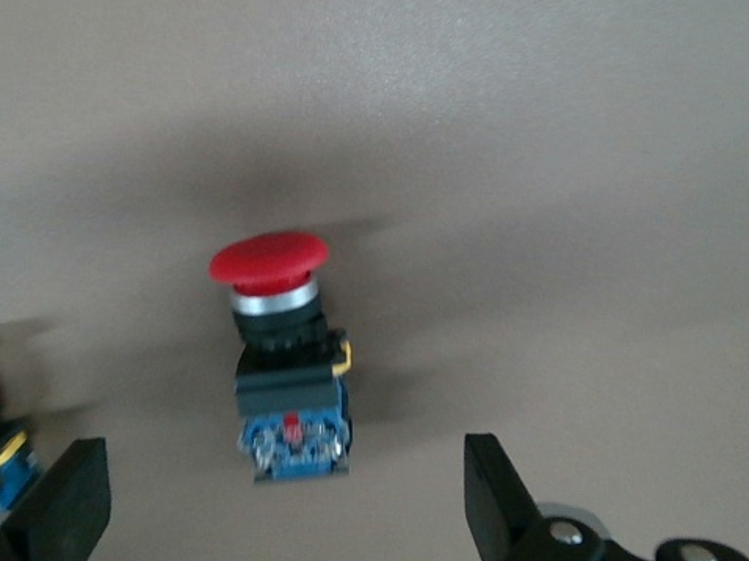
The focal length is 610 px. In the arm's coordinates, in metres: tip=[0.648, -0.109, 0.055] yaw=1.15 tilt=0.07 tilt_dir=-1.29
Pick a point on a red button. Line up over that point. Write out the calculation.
Red button: at (279, 365)
Going straight down, the gripper lands at: (295, 403)
Gap right in the picture ≈ -0.005 m
Gap up in the picture ≈ 0.011 m
Picture right, in the arm's axes = (cos(yaw), sin(yaw)) = (cos(1.15), sin(1.15)) = (0.408, 0.913)
Picture up, in the arm's axes = (-sin(yaw), cos(yaw)) = (-0.913, 0.408)
Move = gap right * picture right + gap up * picture up = -0.005 * (0.408, 0.913) + 0.011 * (-0.913, 0.408) = (-0.012, 0.000) m
Goal = tip + move = (0.648, -0.109) + (-0.012, 0.000) = (0.636, -0.109) m
Distance to move = sqrt((-0.012)^2 + 0.000^2) = 0.012 m
Already lined up (within 0.02 m)? 0.012 < 0.02, so yes
